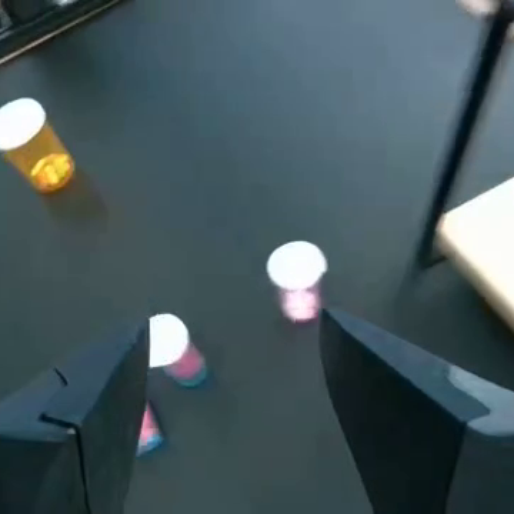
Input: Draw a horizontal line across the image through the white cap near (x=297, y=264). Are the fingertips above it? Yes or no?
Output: no
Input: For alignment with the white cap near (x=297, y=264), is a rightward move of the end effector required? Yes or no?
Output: yes
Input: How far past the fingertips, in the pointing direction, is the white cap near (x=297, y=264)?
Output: approx. 13.5 cm
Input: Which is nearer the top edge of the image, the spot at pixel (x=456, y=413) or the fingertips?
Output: the fingertips
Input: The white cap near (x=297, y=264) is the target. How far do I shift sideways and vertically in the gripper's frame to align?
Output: 4.0 cm right; 3.6 cm down
